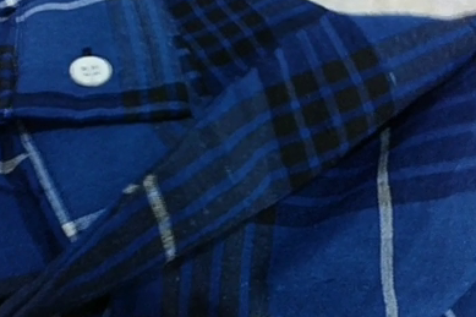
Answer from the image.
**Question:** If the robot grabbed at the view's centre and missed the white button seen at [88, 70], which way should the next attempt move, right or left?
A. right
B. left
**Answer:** B. left

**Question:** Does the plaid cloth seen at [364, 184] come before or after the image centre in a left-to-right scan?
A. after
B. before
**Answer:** A. after

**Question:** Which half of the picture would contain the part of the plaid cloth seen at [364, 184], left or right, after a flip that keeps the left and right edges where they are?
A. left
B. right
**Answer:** B. right

